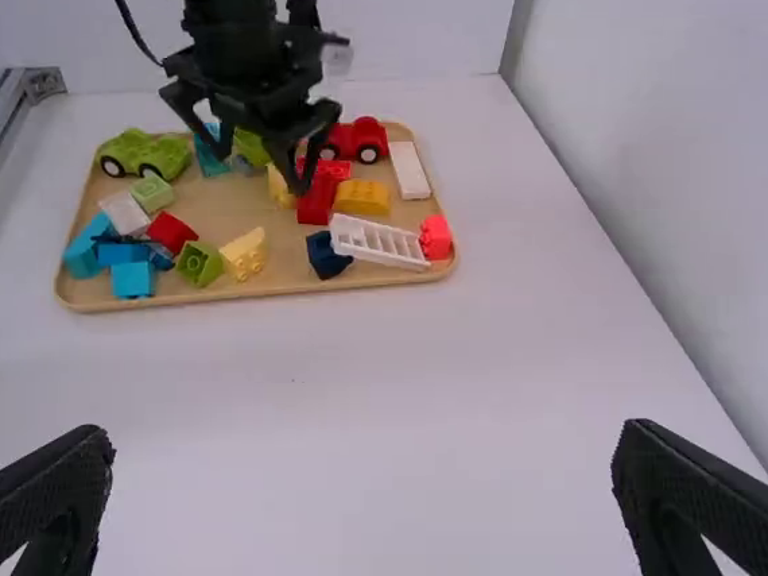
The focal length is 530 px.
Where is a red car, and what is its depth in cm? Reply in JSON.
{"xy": [359, 140], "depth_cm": 62.2}
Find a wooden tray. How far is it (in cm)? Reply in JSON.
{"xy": [224, 205], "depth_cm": 57.2}
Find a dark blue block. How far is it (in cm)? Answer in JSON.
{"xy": [326, 262], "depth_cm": 48.7}
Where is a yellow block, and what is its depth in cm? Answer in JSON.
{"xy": [359, 197], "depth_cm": 56.1}
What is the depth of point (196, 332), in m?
0.462
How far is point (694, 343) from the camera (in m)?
0.489
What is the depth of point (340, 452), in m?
0.393
